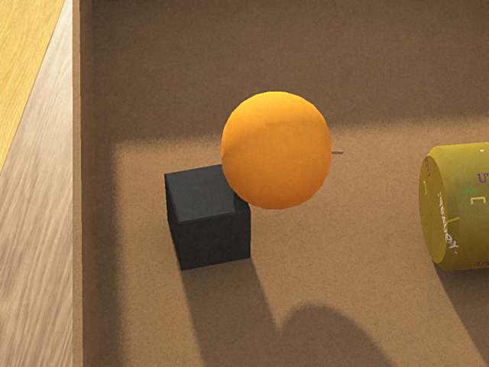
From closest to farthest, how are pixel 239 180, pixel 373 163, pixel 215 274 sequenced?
pixel 239 180 < pixel 215 274 < pixel 373 163

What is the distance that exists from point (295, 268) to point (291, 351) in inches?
2.87

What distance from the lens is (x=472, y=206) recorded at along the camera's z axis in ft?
2.319

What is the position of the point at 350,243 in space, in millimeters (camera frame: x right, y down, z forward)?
(78, 44, 785)

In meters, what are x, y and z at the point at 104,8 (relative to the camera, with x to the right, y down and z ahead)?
(-0.131, -0.163, 0.994)

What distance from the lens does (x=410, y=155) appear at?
0.852m

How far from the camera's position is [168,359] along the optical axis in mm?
711

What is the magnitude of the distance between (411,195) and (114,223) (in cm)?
22.8

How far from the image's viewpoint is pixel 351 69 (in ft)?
3.052

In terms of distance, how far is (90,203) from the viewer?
73.9cm

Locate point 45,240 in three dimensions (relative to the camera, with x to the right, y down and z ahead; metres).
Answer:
(-0.148, 0.042, 0.791)

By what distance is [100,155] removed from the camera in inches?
33.54

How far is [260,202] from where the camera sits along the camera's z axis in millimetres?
721

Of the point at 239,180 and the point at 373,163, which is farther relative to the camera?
the point at 373,163

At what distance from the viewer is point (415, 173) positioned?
2.748ft

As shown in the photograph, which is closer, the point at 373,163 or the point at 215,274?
the point at 215,274

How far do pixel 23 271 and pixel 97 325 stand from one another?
91 millimetres

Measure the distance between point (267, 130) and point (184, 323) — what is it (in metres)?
0.146

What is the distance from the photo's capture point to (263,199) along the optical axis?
71.7cm

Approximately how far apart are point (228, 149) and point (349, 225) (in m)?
0.132

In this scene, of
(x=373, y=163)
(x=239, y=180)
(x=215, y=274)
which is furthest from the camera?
(x=373, y=163)

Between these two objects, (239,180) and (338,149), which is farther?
(338,149)

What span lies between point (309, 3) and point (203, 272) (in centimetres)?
34.3
